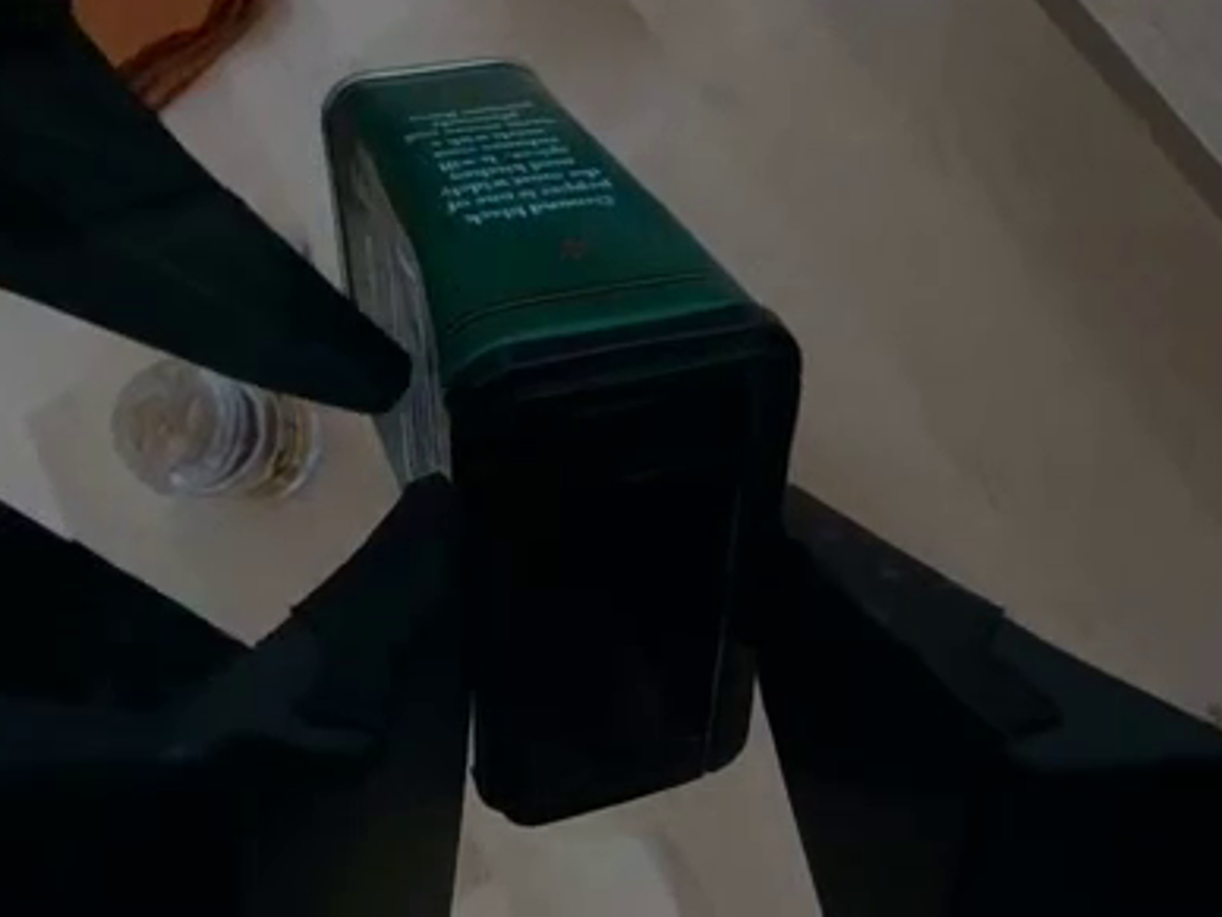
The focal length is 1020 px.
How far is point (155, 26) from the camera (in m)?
0.36
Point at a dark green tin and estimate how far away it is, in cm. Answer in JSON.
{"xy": [596, 408], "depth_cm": 8.3}
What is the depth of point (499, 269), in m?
0.09
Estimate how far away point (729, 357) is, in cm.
8.4
